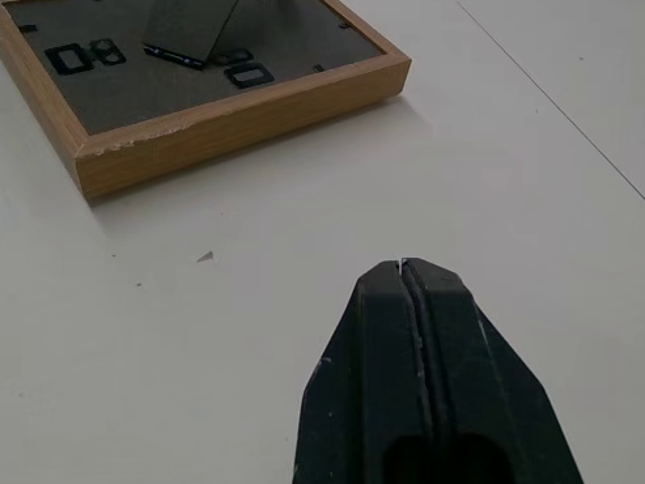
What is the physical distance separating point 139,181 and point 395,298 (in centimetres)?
15.9

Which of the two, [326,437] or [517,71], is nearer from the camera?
[326,437]

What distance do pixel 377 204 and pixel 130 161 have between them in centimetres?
10.2

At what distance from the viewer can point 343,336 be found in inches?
2.90

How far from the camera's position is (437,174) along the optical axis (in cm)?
24.6

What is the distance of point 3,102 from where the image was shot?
9.07 inches

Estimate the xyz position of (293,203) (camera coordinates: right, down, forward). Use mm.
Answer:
(-12, -16, 220)

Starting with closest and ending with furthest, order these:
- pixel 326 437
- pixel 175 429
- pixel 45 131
pixel 326 437
pixel 175 429
pixel 45 131

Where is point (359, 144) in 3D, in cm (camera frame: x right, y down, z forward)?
(1.8, -4.7, 25.1)

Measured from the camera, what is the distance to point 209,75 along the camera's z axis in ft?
0.735

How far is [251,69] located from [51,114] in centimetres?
8.3

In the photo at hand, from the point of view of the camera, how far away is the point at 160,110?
205 millimetres

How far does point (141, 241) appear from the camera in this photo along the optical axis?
19.7 cm

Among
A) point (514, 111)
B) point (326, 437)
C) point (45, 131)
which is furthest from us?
point (514, 111)

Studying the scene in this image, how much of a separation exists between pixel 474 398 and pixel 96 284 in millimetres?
156

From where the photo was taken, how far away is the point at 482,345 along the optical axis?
67 mm

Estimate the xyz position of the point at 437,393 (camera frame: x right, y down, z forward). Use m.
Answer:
(0.014, 0.018, 0.062)

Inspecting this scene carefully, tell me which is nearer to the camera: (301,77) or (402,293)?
(402,293)

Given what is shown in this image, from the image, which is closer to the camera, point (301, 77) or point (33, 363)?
point (33, 363)

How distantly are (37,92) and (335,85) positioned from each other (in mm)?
121

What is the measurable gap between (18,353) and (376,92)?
18.9 centimetres

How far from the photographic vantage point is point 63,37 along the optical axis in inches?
8.89

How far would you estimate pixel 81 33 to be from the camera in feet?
0.752
